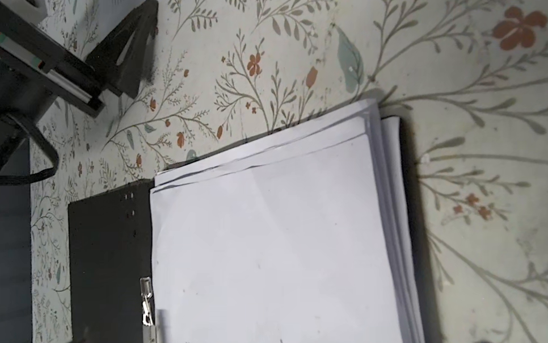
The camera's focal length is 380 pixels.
Figure out the depth difference between pixel (4, 213) and the closer pixel (354, 272)
1. 194.8 centimetres 2. 126.9 centimetres 3. 82.7 centimetres 4. 53.9 centimetres
Answer: 4. 53.9 centimetres
Figure out the depth difference between pixel (75, 78) and the closer pixel (241, 213)
1. 1.4 centimetres 2. 2.9 centimetres 3. 6.1 centimetres
Answer: 3. 6.1 centimetres
How far back from the lens is pixel (455, 243)?
1. 7.7 centimetres 2. 14.2 centimetres 3. 4.2 centimetres
Answer: 2. 14.2 centimetres
What's the depth of pixel (404, 67) in this frame?
1. 8.4 centimetres 2. 15.4 centimetres
Answer: 2. 15.4 centimetres
What's the spatial distance between pixel (404, 67) and pixel (75, 78)?
1. 24.4 centimetres 2. 42.4 centimetres
Answer: 1. 24.4 centimetres
